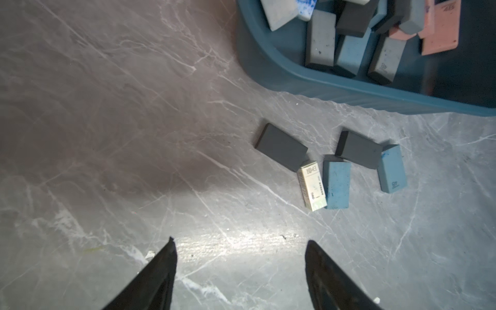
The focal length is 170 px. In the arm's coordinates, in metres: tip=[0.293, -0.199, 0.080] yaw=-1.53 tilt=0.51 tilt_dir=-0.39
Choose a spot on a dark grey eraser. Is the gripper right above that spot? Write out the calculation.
Dark grey eraser: at (357, 149)
Spot straight below the gripper: (226, 210)
Error right in the image ≈ 0.130 m
Error up in the image ≈ 0.051 m
Image right, in the arm's axes = (cos(yaw), sin(yaw)) = (cos(-1.53), sin(-1.53)) = (0.041, -0.999)
Image up, in the arm's axes = (-sin(yaw), cos(yaw)) = (0.999, 0.041)
Move = error right × image right + error up × image up = 0.130 × (0.041, -0.999) + 0.051 × (0.999, 0.041) = (0.056, -0.128) m
New position = tip + move = (0.293, -0.199) + (0.056, -0.128) = (0.349, -0.327) m
Length of the move = √(0.056² + (-0.128)²) = 0.140 m
Lined up (within 0.02 m)? 0.140 ≥ 0.02, so no
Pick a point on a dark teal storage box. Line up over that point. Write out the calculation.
Dark teal storage box: at (271, 53)
Spot straight below the gripper: (226, 210)
Error right in the image ≈ 0.015 m
Error up in the image ≈ 0.099 m
Image right, in the arm's axes = (cos(yaw), sin(yaw)) = (cos(-1.53), sin(-1.53)) = (0.041, -0.999)
Image up, in the arm's axes = (-sin(yaw), cos(yaw)) = (0.999, 0.041)
Move = error right × image right + error up × image up = 0.015 × (0.041, -0.999) + 0.099 × (0.999, 0.041) = (0.100, -0.011) m
New position = tip + move = (0.293, -0.199) + (0.100, -0.011) = (0.393, -0.210) m
Length of the move = √(0.100² + (-0.011)²) = 0.101 m
Lined up before the move (within 0.02 m)? 0.101 ≥ 0.02, so no
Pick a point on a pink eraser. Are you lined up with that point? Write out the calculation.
Pink eraser: at (440, 42)
Spot straight below the gripper: (226, 210)
Error right in the image ≈ 0.219 m
Error up in the image ≈ 0.154 m
Image right, in the arm's axes = (cos(yaw), sin(yaw)) = (cos(-1.53), sin(-1.53)) = (0.041, -0.999)
Image up, in the arm's axes = (-sin(yaw), cos(yaw)) = (0.999, 0.041)
Move = error right × image right + error up × image up = 0.219 × (0.041, -0.999) + 0.154 × (0.999, 0.041) = (0.163, -0.212) m
New position = tip + move = (0.293, -0.199) + (0.163, -0.212) = (0.456, -0.411) m
Length of the move = √(0.163² + (-0.212)²) = 0.267 m
Lined up (within 0.02 m)? 0.267 ≥ 0.02, so no
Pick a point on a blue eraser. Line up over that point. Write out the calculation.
Blue eraser: at (391, 168)
Spot straight below the gripper: (226, 210)
Error right in the image ≈ 0.172 m
Error up in the image ≈ 0.032 m
Image right, in the arm's axes = (cos(yaw), sin(yaw)) = (cos(-1.53), sin(-1.53)) = (0.041, -0.999)
Image up, in the arm's axes = (-sin(yaw), cos(yaw)) = (0.999, 0.041)
Move = error right × image right + error up × image up = 0.172 × (0.041, -0.999) + 0.032 × (0.999, 0.041) = (0.039, -0.171) m
New position = tip + move = (0.293, -0.199) + (0.039, -0.171) = (0.332, -0.370) m
Length of the move = √(0.039² + (-0.171)²) = 0.175 m
Lined up before the move (within 0.02 m)? 0.175 ≥ 0.02, so no
